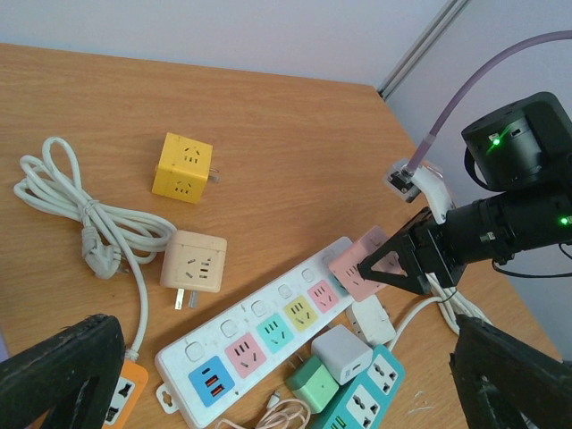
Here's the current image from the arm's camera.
To grasp the green charger, the jaws have to slide right.
The three-part move needed to put the fingertips on the white adapter near x=342, y=352 is 0.063 m to the right, 0.241 m down and 0.213 m forward.
Straight-line range from the fingertips to the white power strip near x=219, y=361: 0.274 m.
The green charger has a depth from the camera of 0.370 m.
